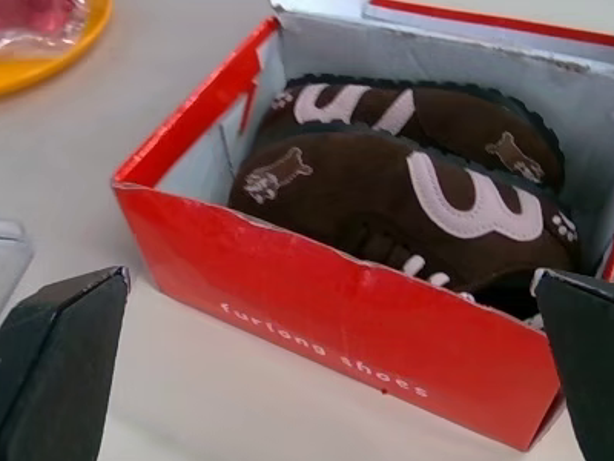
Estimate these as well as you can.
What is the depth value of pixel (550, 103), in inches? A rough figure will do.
It's about 11 in away.
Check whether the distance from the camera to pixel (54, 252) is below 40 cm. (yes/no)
yes
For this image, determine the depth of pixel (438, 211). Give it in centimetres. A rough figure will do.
That's 24 cm.
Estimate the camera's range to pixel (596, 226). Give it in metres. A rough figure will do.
The camera is 0.28 m from pixel (596, 226).
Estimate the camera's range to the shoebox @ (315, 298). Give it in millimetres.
The depth is 238 mm.
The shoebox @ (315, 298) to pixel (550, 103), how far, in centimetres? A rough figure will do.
My estimate is 15 cm.
